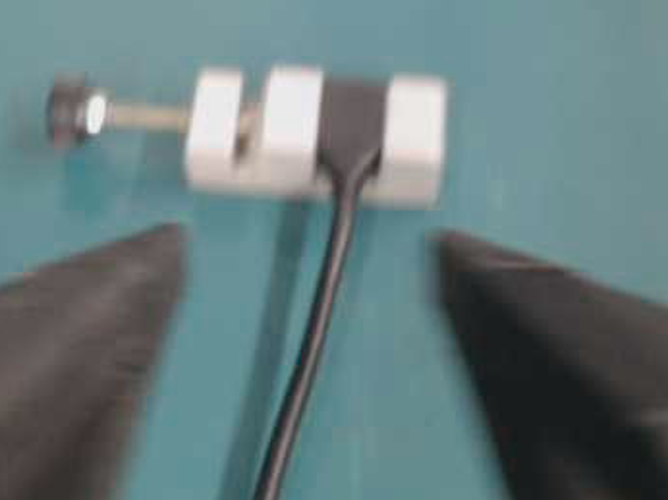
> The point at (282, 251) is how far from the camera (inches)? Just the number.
12
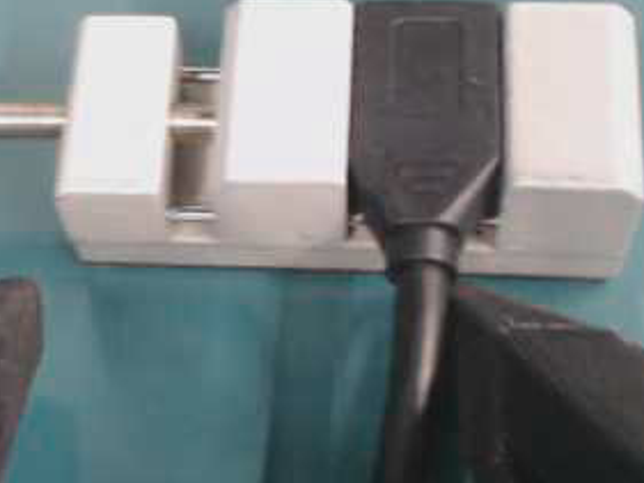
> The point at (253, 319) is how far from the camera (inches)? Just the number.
6
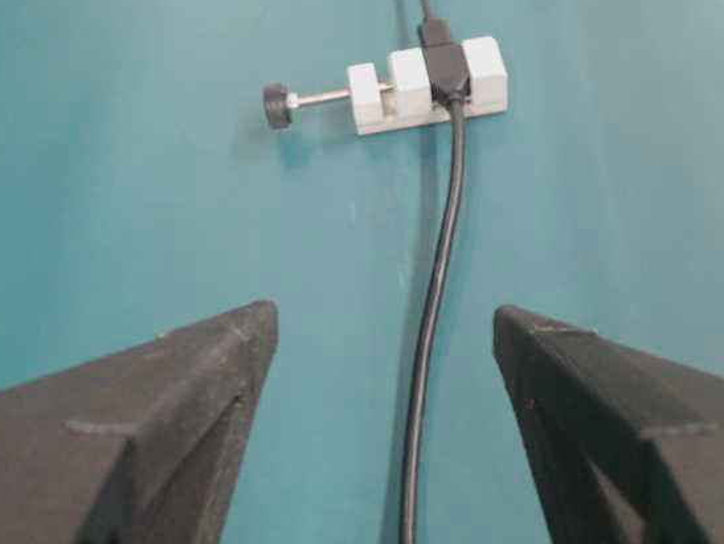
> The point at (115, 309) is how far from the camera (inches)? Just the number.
12
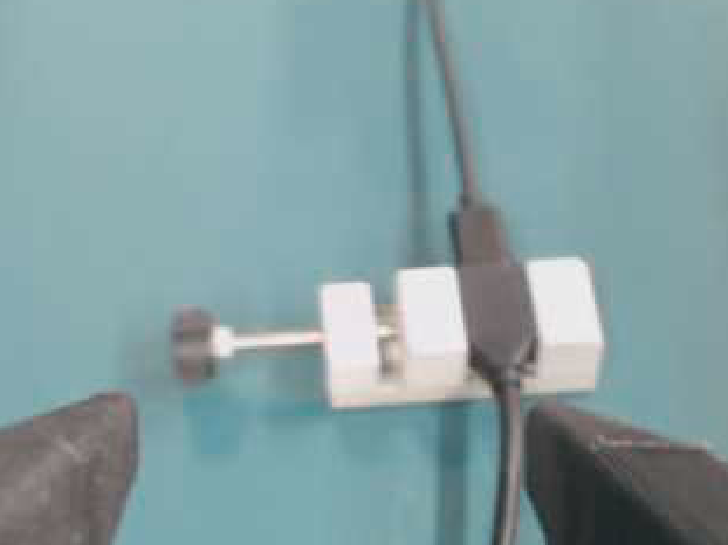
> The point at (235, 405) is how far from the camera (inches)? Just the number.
14
